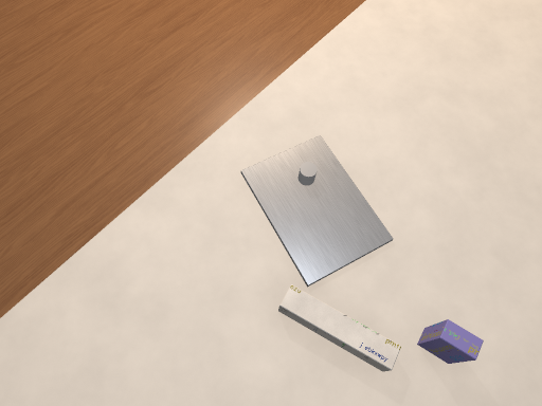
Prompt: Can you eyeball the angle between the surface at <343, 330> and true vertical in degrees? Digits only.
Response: 90

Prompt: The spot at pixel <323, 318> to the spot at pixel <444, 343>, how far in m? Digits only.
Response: 0.130

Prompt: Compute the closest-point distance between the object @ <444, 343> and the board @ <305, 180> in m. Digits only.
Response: 0.112

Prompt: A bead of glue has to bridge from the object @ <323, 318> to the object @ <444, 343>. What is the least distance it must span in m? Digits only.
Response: 0.032

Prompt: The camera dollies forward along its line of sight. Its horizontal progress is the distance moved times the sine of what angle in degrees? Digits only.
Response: 25

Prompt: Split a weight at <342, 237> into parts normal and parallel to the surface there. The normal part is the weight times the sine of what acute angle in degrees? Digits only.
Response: 90

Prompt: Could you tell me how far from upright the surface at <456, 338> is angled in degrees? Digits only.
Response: 89

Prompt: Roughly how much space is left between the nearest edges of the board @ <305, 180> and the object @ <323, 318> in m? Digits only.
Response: 0.016

